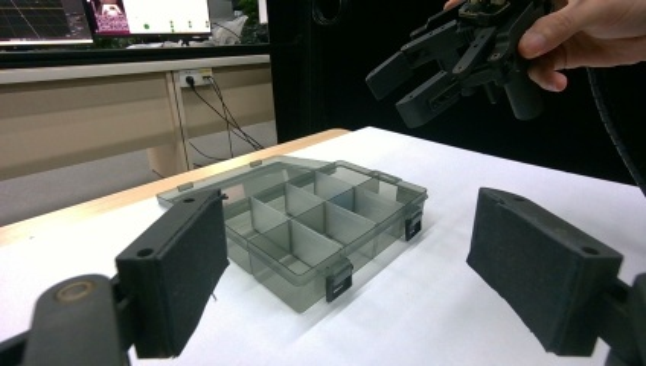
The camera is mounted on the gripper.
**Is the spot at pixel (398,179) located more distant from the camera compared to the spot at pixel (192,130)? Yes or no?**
No.

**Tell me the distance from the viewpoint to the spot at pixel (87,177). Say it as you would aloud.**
Two thousand eighty-three millimetres.

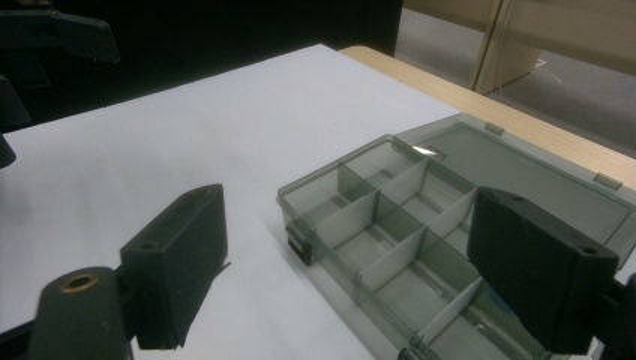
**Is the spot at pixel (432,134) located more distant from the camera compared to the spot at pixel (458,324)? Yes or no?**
Yes.

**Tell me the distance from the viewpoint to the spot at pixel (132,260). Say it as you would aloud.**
Sixty-one millimetres.

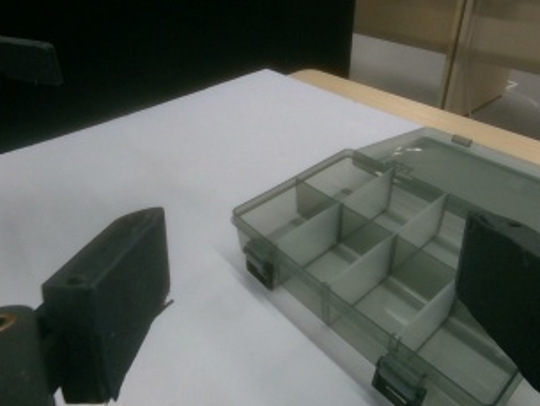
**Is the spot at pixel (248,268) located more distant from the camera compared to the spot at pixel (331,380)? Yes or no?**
Yes.

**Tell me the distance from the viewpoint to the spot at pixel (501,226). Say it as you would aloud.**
Eighty-five millimetres.

